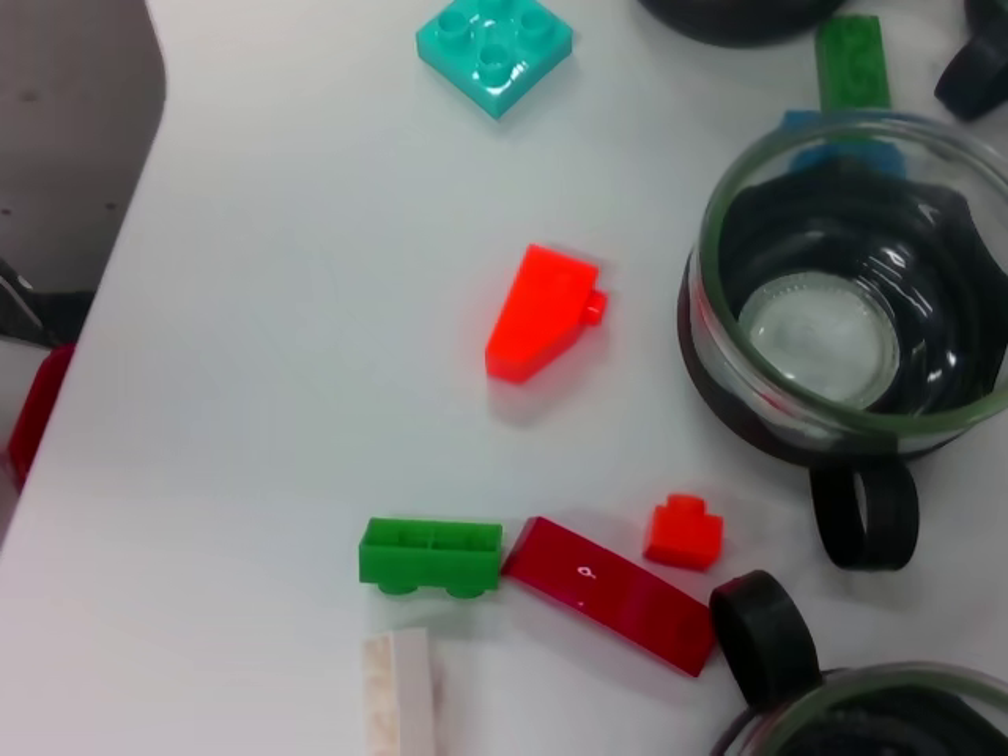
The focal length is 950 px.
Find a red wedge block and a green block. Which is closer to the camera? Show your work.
Red wedge block: pixel (539, 312), depth ≈ 23.0 cm
Green block: pixel (429, 555), depth ≈ 20.9 cm
Compare the depths: 20.9 < 23.0
Closer to the camera: green block
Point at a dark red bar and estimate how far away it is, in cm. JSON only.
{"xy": [607, 592], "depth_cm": 21.0}
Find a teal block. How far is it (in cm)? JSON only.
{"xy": [492, 48], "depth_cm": 26.1}
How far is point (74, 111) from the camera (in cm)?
69.1
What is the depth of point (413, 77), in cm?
26.9
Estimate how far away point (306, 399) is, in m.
0.237
